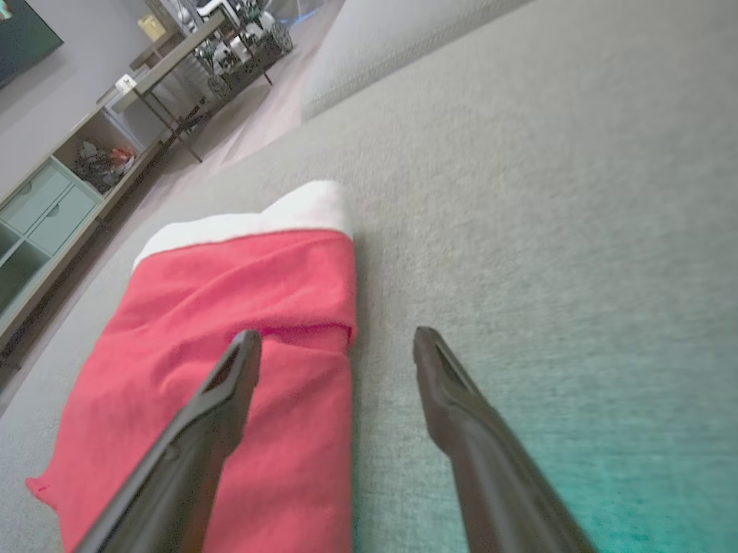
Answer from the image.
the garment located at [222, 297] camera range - 15.2 centimetres
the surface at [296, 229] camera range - 16.0 centimetres
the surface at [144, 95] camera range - 187.4 centimetres
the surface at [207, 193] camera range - 38.1 centimetres
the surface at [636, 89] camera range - 15.8 centimetres
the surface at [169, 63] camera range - 187.8 centimetres
